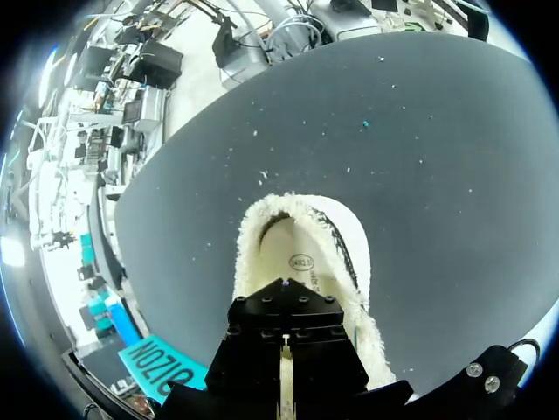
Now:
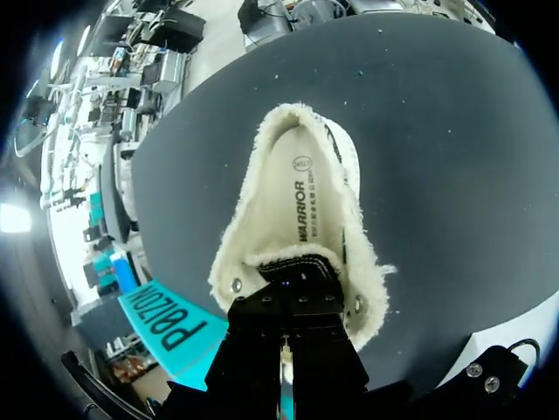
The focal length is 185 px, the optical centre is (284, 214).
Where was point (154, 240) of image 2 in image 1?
[147, 299]
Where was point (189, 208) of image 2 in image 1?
[178, 278]
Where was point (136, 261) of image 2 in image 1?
[132, 308]
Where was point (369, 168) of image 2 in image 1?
[380, 246]
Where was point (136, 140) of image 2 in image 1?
[122, 181]
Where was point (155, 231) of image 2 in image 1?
[147, 291]
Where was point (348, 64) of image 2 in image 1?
[346, 110]
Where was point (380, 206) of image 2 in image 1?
[391, 285]
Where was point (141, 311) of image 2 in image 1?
[144, 370]
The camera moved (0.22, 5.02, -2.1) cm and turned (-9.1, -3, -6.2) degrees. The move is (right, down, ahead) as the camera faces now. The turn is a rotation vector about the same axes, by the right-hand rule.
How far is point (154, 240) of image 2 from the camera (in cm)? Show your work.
Same point in image 1: (147, 299)
Lens distortion: too large to triangulate
Estimated depth ≈ 39.4 cm
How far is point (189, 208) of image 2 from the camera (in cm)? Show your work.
Same point in image 1: (178, 278)
Lens distortion: too large to triangulate
Estimated depth ≈ 27.1 cm
